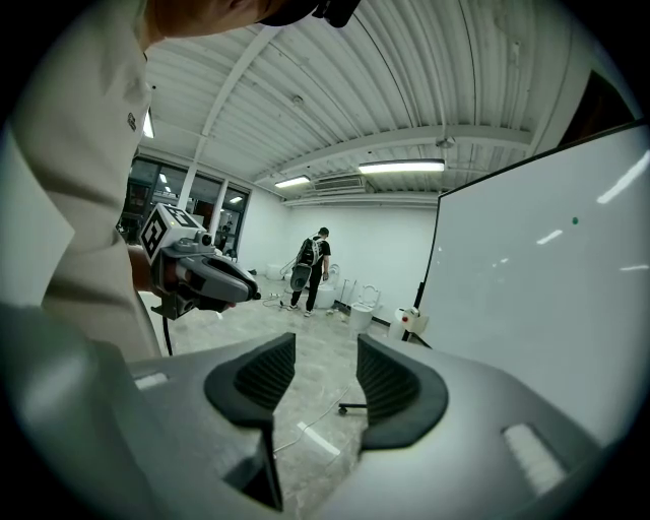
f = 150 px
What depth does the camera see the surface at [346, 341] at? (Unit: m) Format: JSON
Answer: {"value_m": 2.09}
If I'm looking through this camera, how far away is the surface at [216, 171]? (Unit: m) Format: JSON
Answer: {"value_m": 3.32}
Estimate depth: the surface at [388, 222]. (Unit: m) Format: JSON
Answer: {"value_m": 3.15}
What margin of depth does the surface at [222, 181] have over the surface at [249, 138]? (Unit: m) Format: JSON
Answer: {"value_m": 1.38}
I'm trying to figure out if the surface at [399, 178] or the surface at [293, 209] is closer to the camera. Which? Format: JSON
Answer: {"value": "surface at [399, 178]"}
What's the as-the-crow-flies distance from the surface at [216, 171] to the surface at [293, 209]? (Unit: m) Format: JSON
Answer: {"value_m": 2.71}
